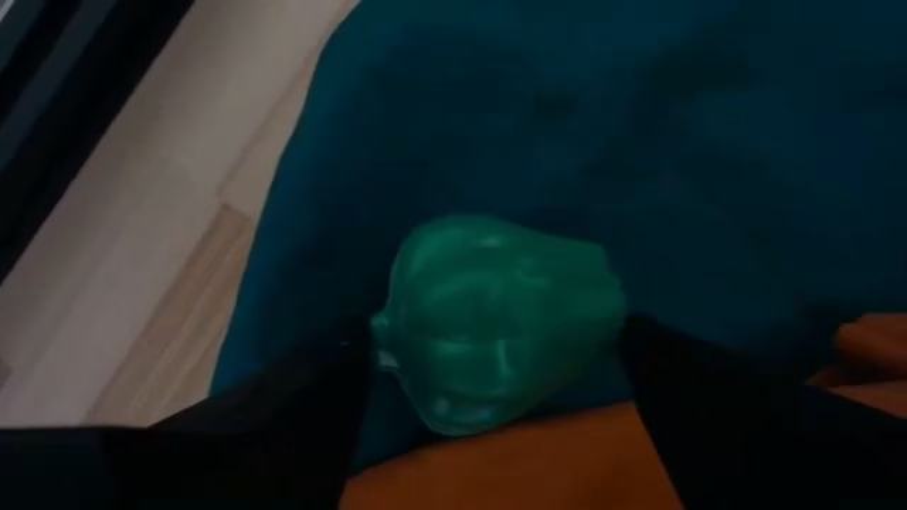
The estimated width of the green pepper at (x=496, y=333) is 5.3 centimeters.
